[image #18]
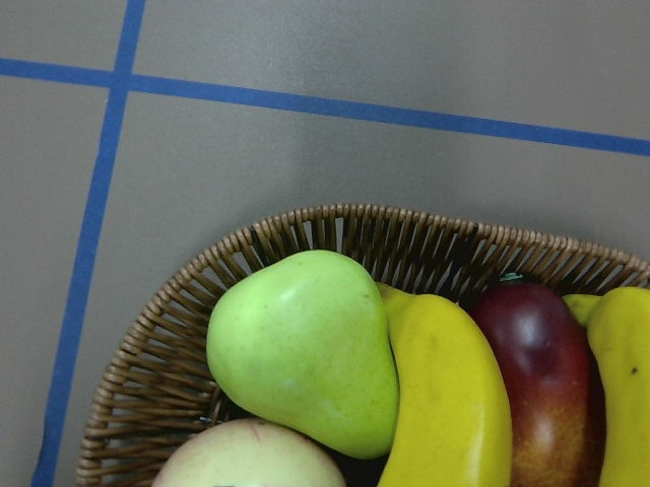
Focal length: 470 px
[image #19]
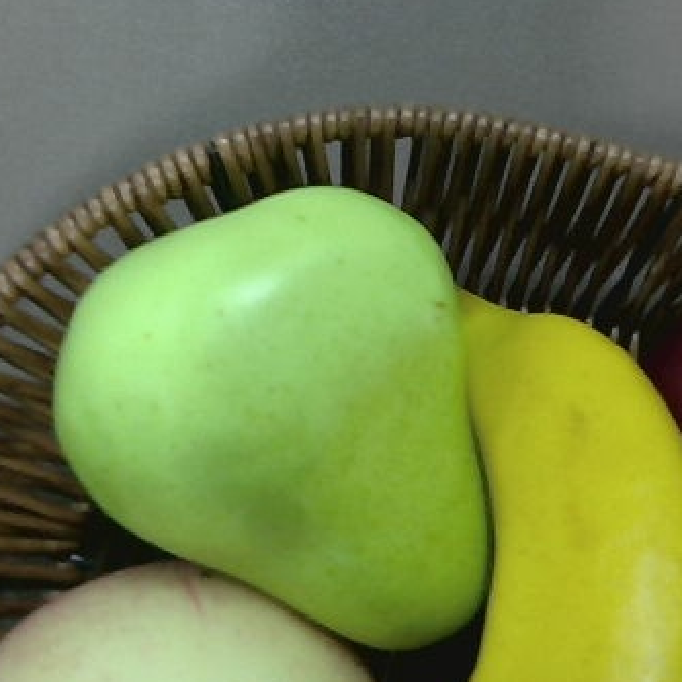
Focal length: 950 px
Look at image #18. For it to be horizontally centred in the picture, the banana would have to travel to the left.
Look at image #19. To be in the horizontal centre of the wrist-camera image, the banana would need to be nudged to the left.
